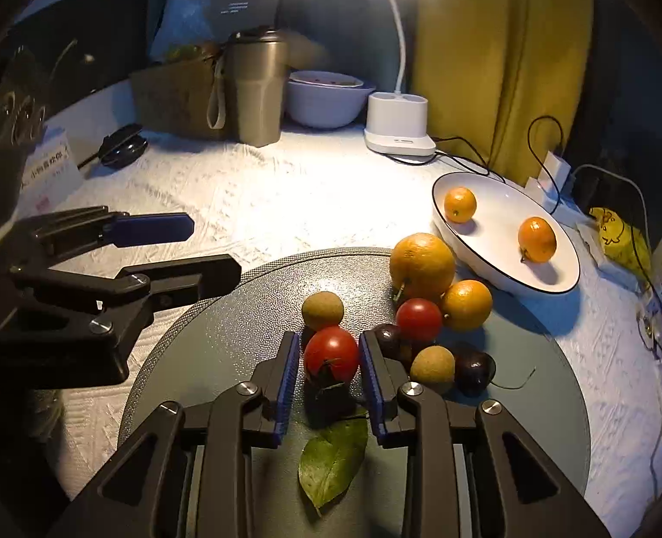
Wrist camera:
**Question:** Depth-wise, which is further back, the spot at (481, 333) or the spot at (390, 465)?
**Answer:** the spot at (481, 333)

**Question:** what's the real distance the spot at (272, 372) to the spot at (174, 156)
**Answer:** about 34.9 cm

**Question:** When you look at this picture and think about how far things are from the camera, which would you say is nearer, the spot at (306, 362) or the spot at (248, 115)?
**Answer:** the spot at (306, 362)

**Question:** distance camera the spot at (257, 321)
**Answer:** about 15.7 cm

**Question:** does the spot at (272, 372) exceed 4 cm in distance from the camera
**Answer:** yep

**Question:** What distance separates the spot at (174, 156) from the camera?
**Answer:** about 30.0 cm

